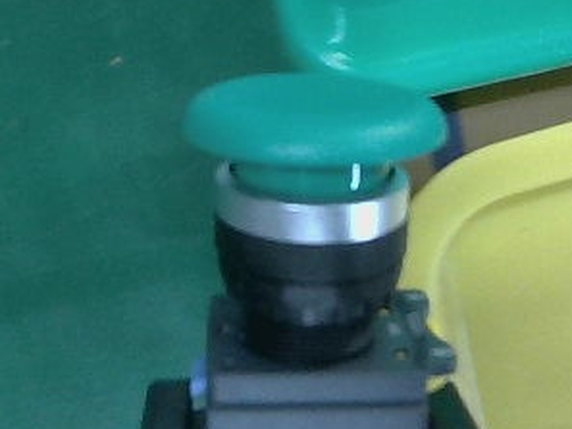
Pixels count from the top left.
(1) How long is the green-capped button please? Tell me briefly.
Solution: Looks like 3.9 centimetres.
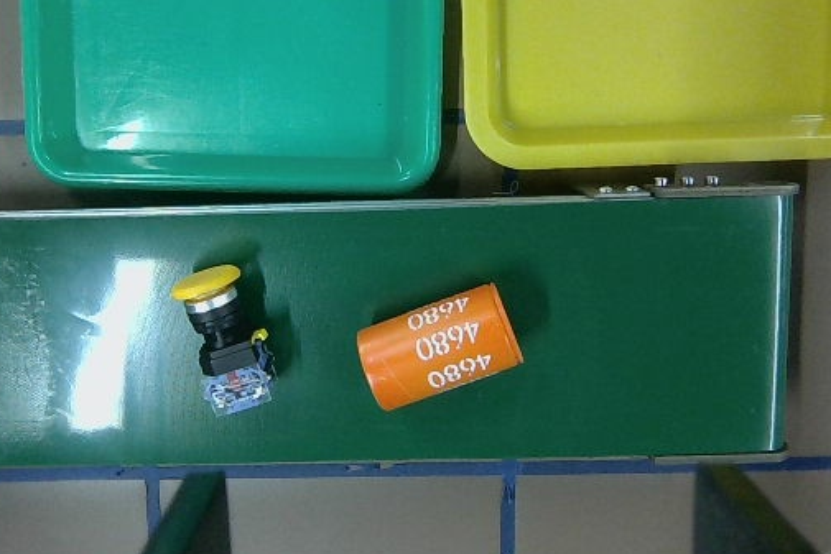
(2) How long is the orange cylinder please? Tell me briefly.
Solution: Looks like 8.1 centimetres.
